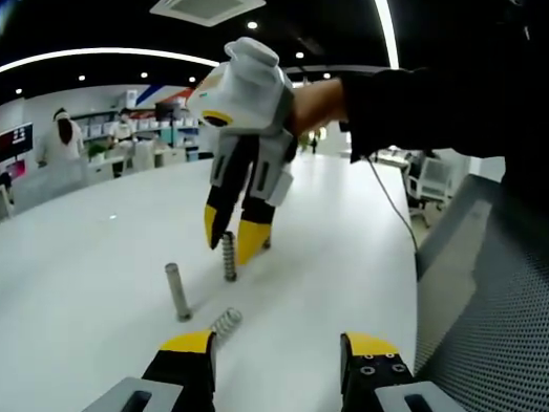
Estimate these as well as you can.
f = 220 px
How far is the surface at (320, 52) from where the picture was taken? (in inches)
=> 143.9 inches
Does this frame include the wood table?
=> nope
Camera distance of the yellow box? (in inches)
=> not visible
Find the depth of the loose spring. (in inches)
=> 6.9 inches
